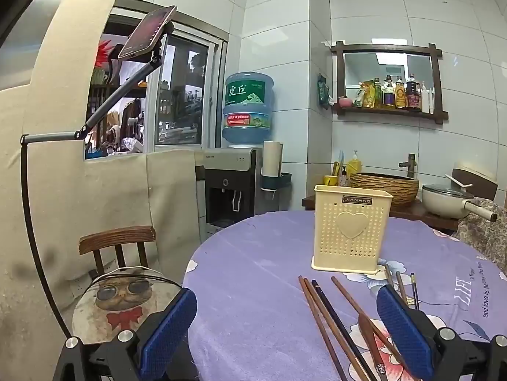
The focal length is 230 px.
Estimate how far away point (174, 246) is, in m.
1.055
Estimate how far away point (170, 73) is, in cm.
89.0
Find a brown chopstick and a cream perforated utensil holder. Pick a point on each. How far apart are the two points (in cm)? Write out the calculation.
Brown chopstick: pixel (304, 288), depth: about 35.8 cm
Cream perforated utensil holder: pixel (351, 217), depth: about 38.4 cm
Offset across the image: about 14.4 cm
Depth offset = 38.4 - 35.8 = 2.6 cm
Distance = sqrt(offset across the image^2 + depth offset^2) = sqrt(14.4^2 + 2.6^2) = 14.6 cm
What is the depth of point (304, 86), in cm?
104.1
